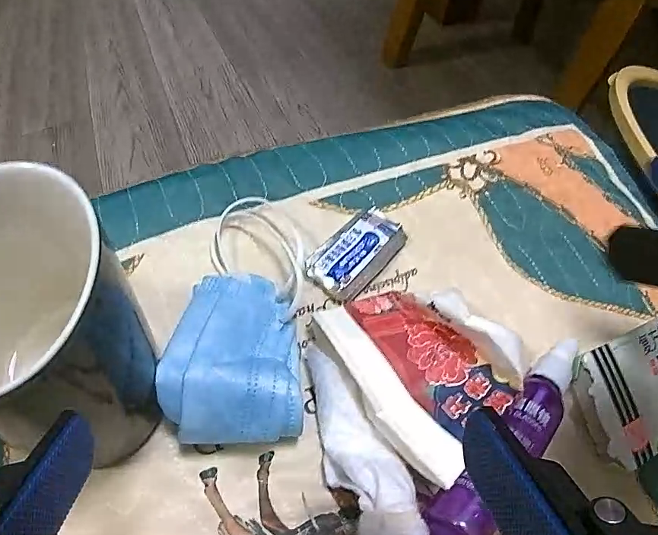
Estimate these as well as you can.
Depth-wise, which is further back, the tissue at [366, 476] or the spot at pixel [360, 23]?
the spot at pixel [360, 23]
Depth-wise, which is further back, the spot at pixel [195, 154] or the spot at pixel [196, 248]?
the spot at pixel [195, 154]
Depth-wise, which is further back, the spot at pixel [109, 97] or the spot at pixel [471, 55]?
the spot at pixel [471, 55]
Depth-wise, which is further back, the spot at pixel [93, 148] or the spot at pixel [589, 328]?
the spot at pixel [93, 148]
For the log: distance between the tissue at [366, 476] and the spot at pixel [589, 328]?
16.8 cm
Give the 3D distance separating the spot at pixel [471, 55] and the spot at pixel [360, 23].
22.2 cm
